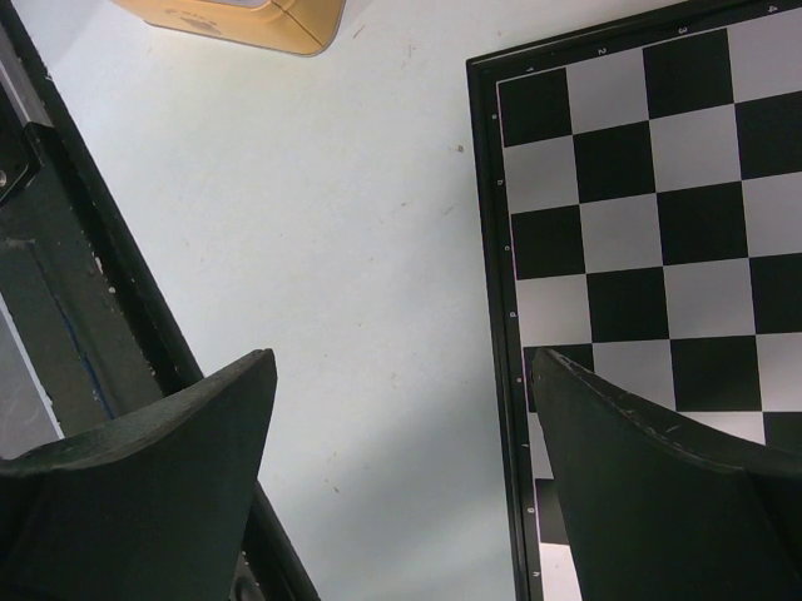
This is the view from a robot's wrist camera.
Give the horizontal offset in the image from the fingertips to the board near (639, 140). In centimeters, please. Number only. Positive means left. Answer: -11.4
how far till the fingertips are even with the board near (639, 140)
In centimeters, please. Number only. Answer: 12.8
